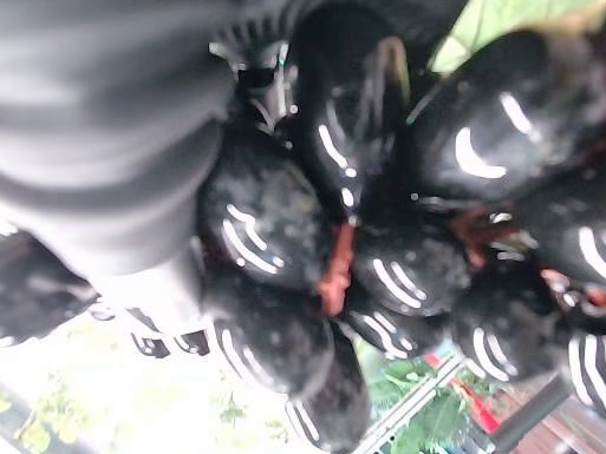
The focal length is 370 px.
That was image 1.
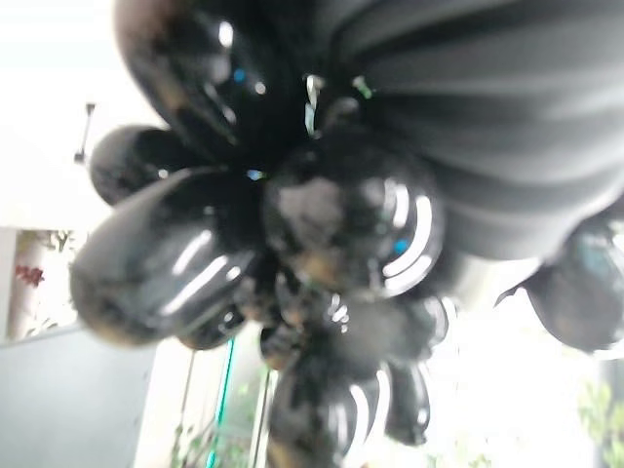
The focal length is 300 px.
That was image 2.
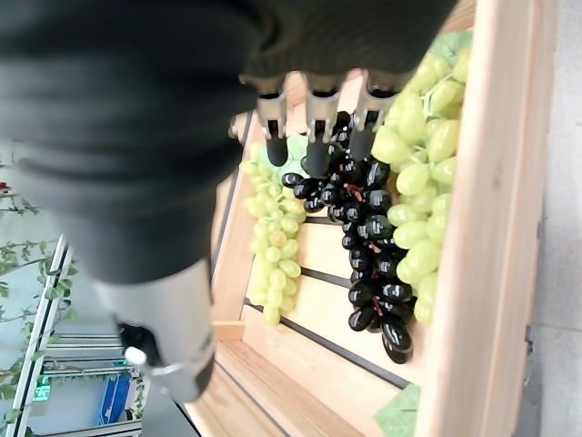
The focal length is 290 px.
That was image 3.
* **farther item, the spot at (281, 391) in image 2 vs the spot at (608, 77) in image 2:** spot at (281, 391) in image 2
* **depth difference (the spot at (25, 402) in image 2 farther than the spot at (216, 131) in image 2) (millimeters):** 314
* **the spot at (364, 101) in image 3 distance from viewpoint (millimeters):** 118
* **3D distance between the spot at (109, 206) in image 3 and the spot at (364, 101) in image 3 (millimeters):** 105
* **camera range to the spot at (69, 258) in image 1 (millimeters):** 65
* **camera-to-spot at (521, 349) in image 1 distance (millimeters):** 82
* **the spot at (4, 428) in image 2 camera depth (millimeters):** 350
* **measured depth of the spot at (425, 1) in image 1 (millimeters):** 79
